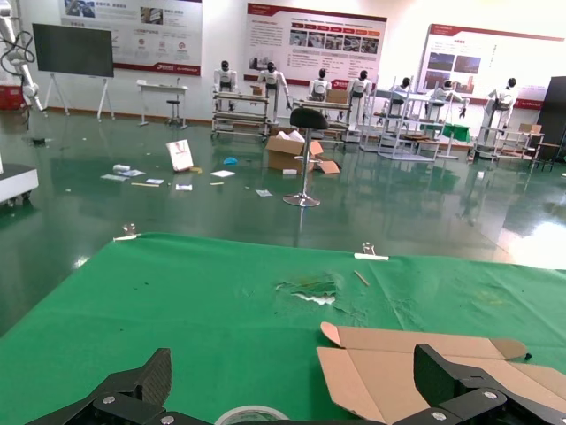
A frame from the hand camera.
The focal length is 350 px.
Depth of the spot at pixel (268, 74) from the viewer?
5.26 m
Depth of the spot at pixel (102, 157) from the viewer?
3.85 m
Depth of the spot at pixel (344, 23) from the viewer?
5.34 m
Depth of the spot at pixel (358, 13) from the viewer?
5.29 m
Depth of the spot at pixel (19, 124) from the viewer?
4.73 m
Depth of the spot at pixel (179, 339) from the viewer?
0.49 m
